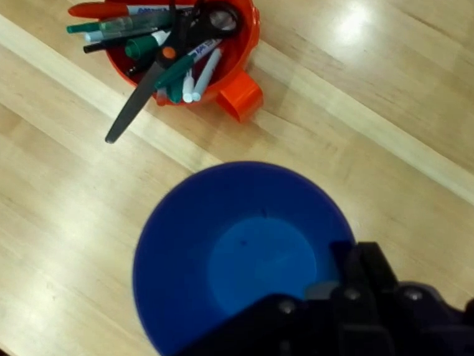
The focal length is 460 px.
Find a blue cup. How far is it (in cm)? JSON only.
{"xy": [196, 248], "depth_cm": 19.0}
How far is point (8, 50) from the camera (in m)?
0.49
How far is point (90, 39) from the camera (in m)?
0.39
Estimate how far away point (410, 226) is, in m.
0.47
